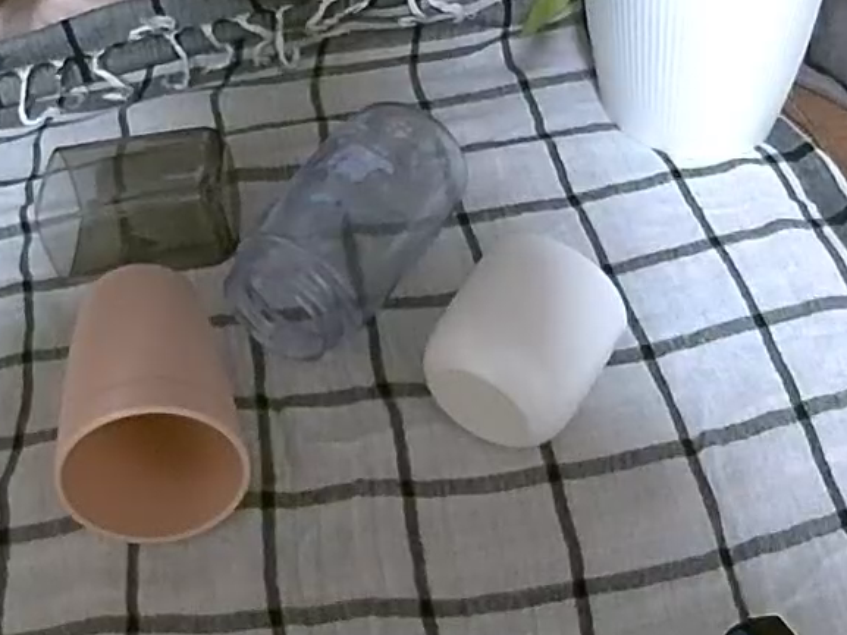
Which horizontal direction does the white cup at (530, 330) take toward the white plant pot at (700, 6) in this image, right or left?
right
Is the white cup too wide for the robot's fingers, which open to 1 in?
Yep.
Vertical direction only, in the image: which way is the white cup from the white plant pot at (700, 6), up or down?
down
